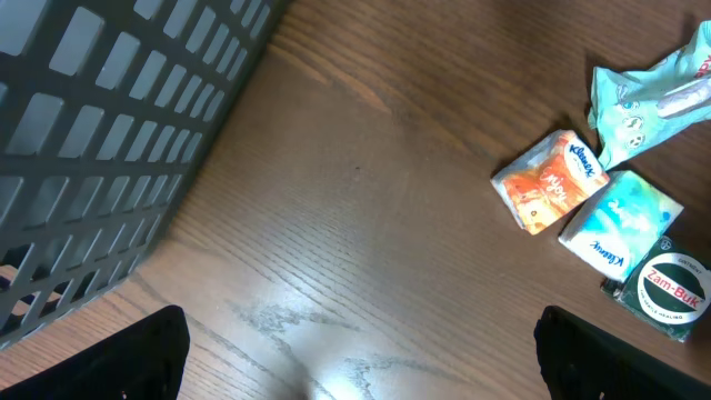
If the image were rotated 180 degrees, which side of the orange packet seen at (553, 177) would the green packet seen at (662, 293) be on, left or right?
left
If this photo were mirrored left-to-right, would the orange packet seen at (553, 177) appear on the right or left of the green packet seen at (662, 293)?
right
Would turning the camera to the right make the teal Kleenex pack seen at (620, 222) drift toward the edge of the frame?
no
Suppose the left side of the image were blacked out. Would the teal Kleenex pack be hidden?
no
